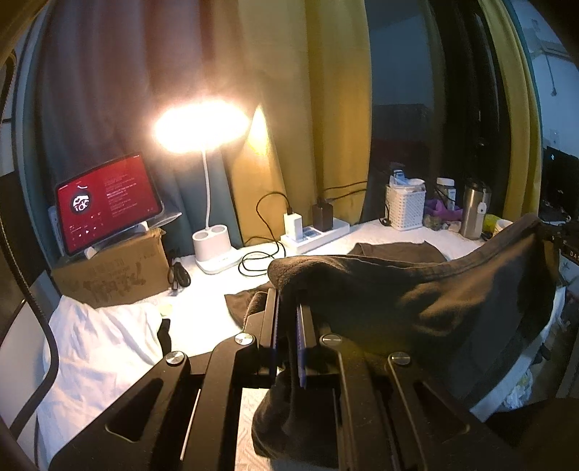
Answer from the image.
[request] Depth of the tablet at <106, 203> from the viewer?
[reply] 34.3 centimetres.
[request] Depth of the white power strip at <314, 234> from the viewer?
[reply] 57.0 centimetres.
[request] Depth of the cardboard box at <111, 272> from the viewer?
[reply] 33.4 centimetres.
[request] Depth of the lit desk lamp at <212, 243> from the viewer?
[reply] 50.7 centimetres.
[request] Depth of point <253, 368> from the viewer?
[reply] 7.1 centimetres.
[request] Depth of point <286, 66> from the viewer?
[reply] 36.6 centimetres.
